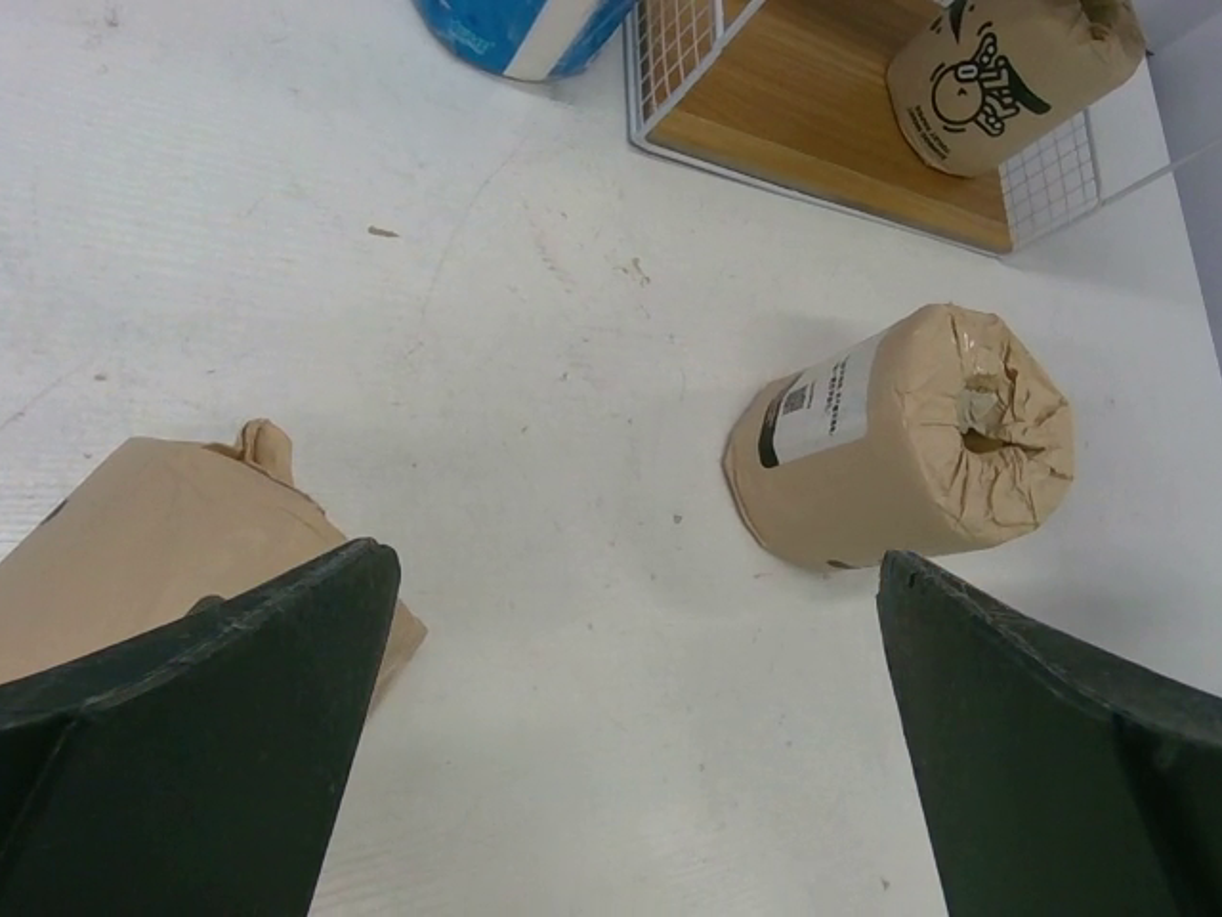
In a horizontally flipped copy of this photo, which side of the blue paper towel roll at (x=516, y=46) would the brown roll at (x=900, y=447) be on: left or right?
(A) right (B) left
(B)
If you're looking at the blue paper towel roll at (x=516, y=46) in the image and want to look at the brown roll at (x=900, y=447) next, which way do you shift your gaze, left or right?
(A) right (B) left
(A)
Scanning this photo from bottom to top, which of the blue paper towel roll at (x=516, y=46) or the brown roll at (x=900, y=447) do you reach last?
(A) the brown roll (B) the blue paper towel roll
(B)
